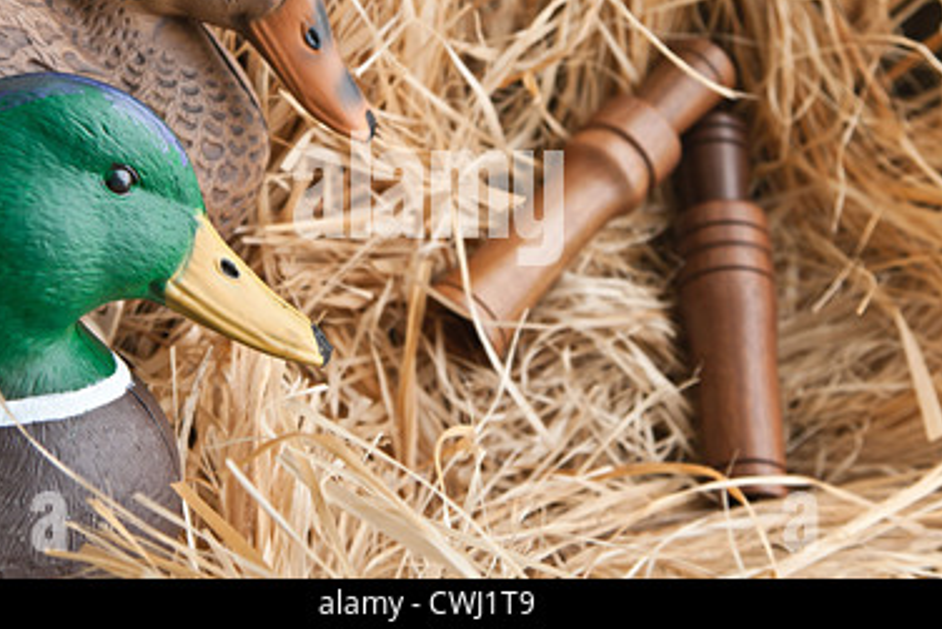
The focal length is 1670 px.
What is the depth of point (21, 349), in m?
0.387
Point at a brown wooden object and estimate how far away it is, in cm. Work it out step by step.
Pixel: (732, 304)
Edge pixels: (712, 114), (752, 494)
Apparent span = sqrt((752 - 712)^2 + (494 - 114)^2) = 382 px
Actual span ≈ 13.0 cm
Depth = focal length * actual span / apparent span = 1670 * 13.0 / 382 = 56.8 cm
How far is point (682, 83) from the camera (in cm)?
58.5
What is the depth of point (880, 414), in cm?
57.8
